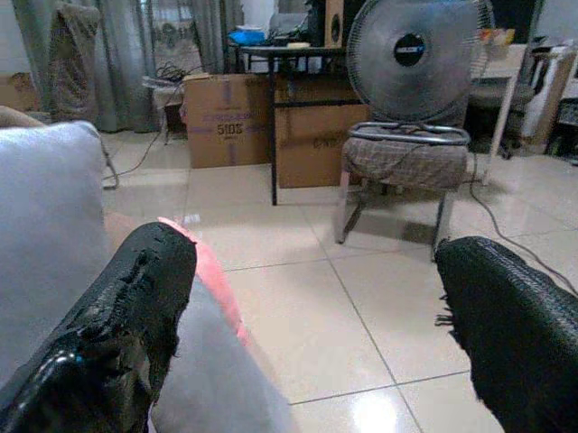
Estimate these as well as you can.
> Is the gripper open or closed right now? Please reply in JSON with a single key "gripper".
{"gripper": "open"}
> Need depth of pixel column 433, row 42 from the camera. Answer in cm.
It's about 112.2 centimetres away.
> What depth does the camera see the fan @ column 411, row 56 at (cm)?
Approximately 113.6 centimetres.
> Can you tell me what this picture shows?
Two black gripper fingers reach into a cluttered tiled room with a large fan by a metal-framed chair, cardboard boxes near a table, curtains at the back, and pale fabric on the left.
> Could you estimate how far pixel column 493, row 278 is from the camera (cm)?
Close to 7.8 centimetres.
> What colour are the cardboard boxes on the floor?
Brown
